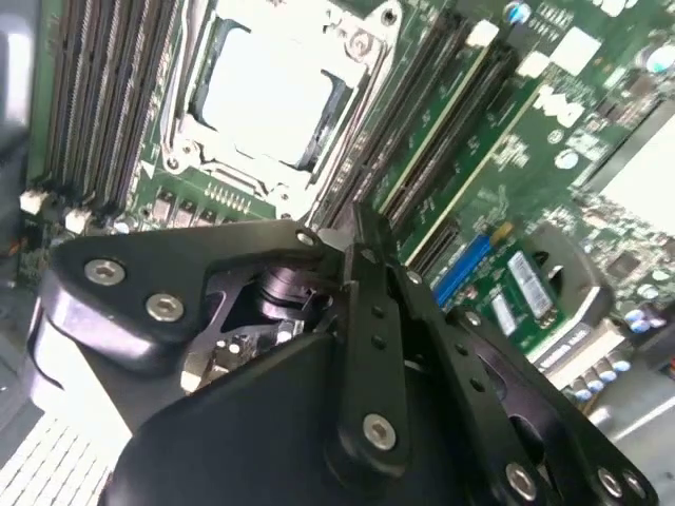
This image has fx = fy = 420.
Tell me the distance from the viewpoint to the spot at (x=340, y=82). I need it in inches. A rough figure will do. 6 inches
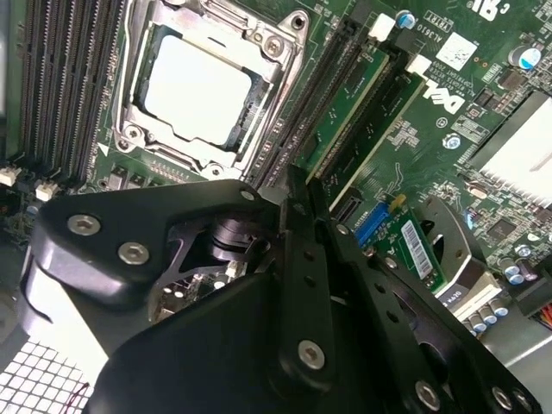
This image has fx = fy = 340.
Tell me the distance from the viewpoint to the spot at (x=15, y=130). I need it in inches. A rough figure will do. 7 inches
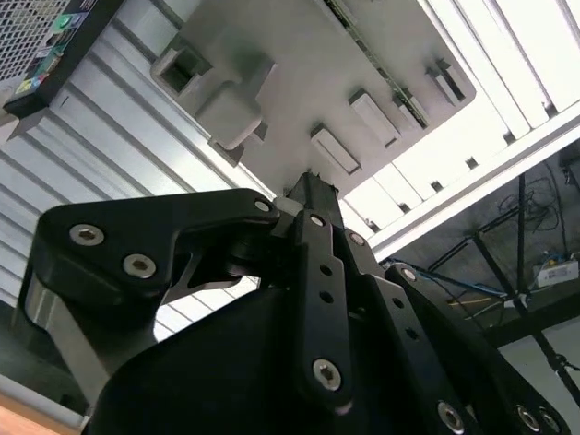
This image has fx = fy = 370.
Tell me the distance from the viewpoint to the spot at (x=235, y=376). I need it in inches. A rough figure will do. 3 inches
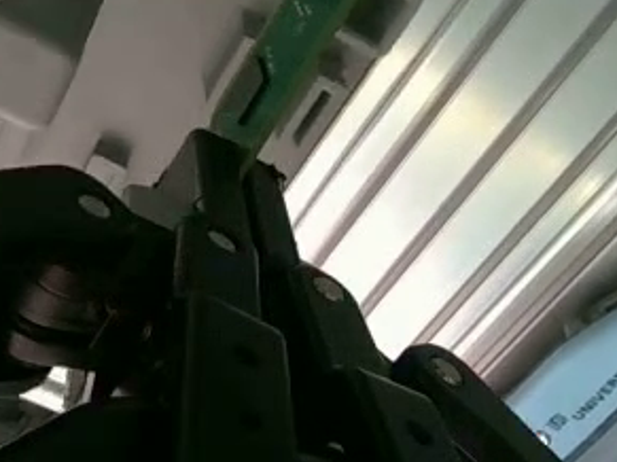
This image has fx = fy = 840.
Tell me the distance from the viewpoint to the spot at (x=539, y=401). I need it in inches. A rough figure will do. 18 inches
